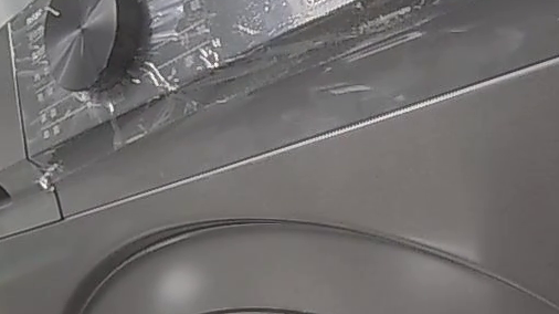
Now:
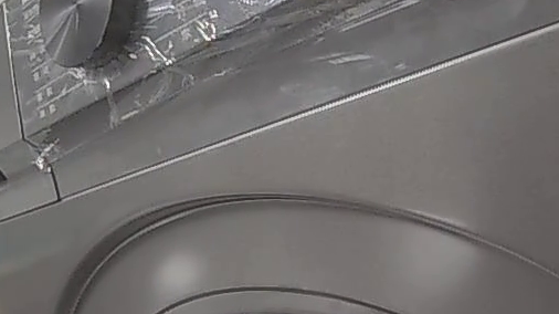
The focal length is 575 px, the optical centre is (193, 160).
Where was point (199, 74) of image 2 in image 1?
[202, 100]
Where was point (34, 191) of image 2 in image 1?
[37, 210]
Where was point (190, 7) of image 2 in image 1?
[193, 34]
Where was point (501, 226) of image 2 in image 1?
[496, 254]
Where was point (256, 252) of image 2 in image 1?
[256, 275]
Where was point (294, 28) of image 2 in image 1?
[295, 58]
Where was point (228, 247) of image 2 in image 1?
[229, 268]
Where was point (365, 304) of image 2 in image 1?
out of view
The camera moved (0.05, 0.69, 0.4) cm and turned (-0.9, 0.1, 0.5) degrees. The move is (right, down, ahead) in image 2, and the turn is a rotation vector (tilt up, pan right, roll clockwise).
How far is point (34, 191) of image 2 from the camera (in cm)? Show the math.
In image 1: (37, 210)
Lens distortion: small
Without the rotation = (37, 210) rotated by (0.9, -0.1, -0.5) degrees = (37, 202)
Disparity in y = 202 - 191 = 11 px
Pixels from centre = 202 - 160 = 42 px
Depth = (focal length × move down - pixels from centre × move ahead) / disparity = (575 × 0.69 - 42 × 0.4) / 11 = (396.75 - 16.8) / 11 = 379.95 / 11 = 34.5 cm
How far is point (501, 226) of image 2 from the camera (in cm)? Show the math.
In image 1: (496, 254)
Lens distortion: too large to triangulate
Depth ≈ 18.3 cm
